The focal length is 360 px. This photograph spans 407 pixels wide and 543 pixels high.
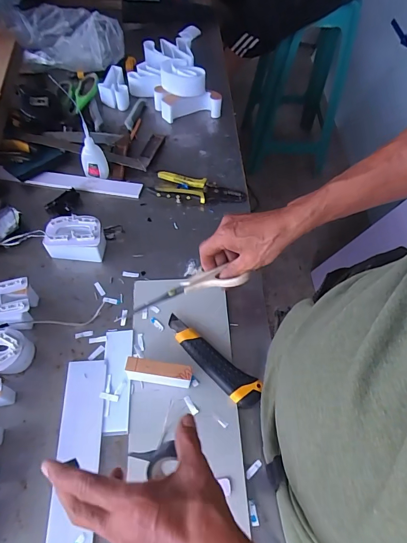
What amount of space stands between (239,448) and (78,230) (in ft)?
1.26

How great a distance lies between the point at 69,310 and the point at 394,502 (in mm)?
453

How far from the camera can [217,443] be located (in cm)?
44.7

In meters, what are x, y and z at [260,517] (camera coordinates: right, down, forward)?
(0.065, 0.282, 0.413)

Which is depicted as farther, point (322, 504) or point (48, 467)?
point (48, 467)

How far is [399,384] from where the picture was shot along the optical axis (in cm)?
23.9

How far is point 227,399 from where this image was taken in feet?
1.54

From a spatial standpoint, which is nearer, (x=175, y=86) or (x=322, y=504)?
(x=322, y=504)

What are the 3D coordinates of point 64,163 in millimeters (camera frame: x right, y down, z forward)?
(-260, -201, 672)

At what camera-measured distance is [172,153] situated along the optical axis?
705mm

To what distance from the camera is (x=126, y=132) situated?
2.327ft

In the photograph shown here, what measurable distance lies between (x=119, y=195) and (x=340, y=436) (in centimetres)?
53.0

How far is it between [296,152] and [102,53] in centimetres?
115.3

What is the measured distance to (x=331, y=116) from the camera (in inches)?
65.63

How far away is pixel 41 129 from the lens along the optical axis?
69.5cm

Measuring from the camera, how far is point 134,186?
652 mm

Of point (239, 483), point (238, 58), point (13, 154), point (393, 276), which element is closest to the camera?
point (393, 276)

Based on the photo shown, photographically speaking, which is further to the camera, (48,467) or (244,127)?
(244,127)

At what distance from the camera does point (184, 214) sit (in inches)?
25.20

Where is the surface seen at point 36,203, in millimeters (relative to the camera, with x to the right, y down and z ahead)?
(-293, -119, 632)

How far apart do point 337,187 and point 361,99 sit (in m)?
1.54

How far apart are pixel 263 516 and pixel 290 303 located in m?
1.08

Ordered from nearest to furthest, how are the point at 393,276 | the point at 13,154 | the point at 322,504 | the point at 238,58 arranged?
the point at 322,504 → the point at 393,276 → the point at 13,154 → the point at 238,58
